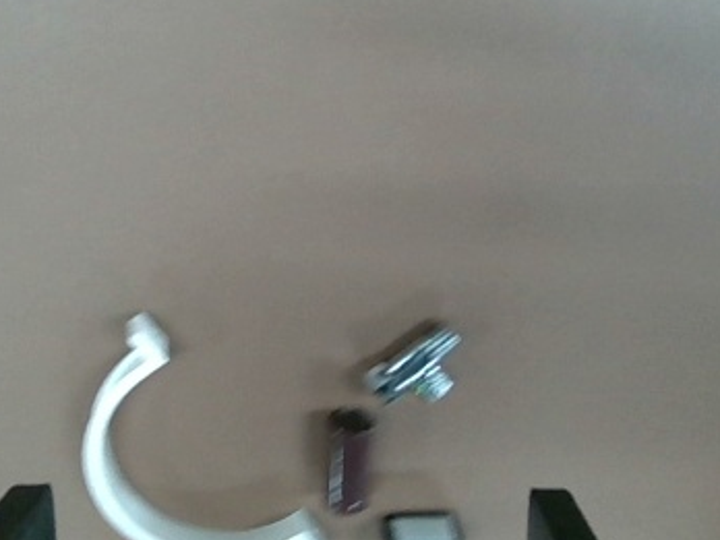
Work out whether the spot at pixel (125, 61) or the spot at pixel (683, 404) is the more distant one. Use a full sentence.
Of the spot at pixel (125, 61) and the spot at pixel (683, 404), the more remote from the camera is the spot at pixel (683, 404).
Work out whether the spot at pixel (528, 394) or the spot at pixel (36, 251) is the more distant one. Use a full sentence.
Of the spot at pixel (528, 394) and the spot at pixel (36, 251), the more remote from the camera is the spot at pixel (528, 394).
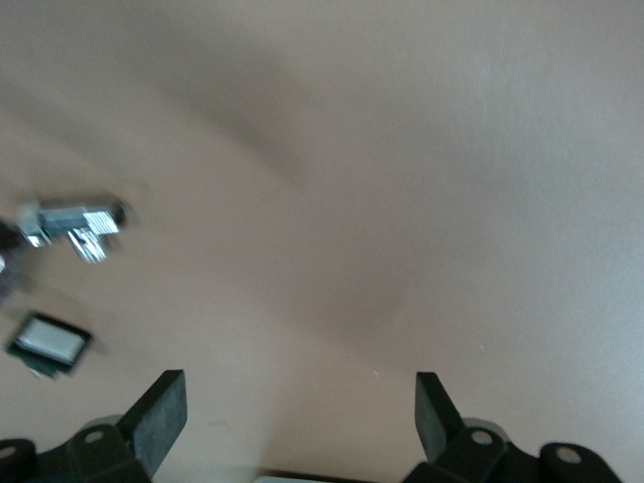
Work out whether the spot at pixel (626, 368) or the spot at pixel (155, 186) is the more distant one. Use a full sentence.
Of the spot at pixel (626, 368) and the spot at pixel (155, 186), the more remote from the camera is the spot at pixel (626, 368).
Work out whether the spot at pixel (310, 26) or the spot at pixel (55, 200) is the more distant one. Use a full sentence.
Of the spot at pixel (310, 26) and the spot at pixel (55, 200), the more remote from the camera is the spot at pixel (55, 200).
